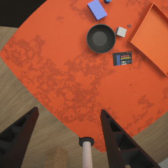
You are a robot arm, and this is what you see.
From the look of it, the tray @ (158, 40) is 0.406 m from the camera.
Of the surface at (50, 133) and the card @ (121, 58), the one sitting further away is the surface at (50, 133).
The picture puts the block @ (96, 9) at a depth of 0.337 m.
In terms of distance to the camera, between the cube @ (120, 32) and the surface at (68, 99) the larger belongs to the surface at (68, 99).
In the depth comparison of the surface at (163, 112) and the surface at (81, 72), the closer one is the surface at (81, 72).
